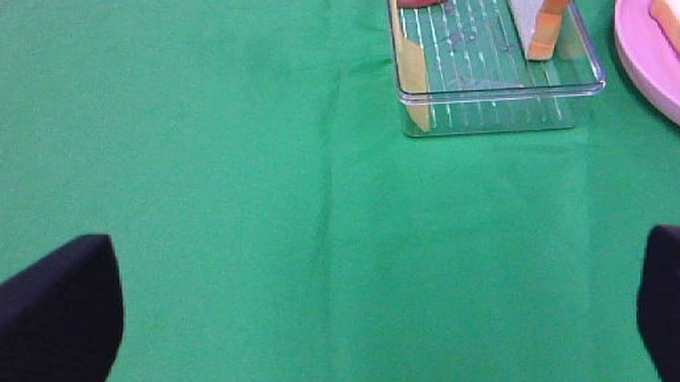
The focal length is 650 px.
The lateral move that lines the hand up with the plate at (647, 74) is 19cm right.
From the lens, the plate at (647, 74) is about 44cm away.
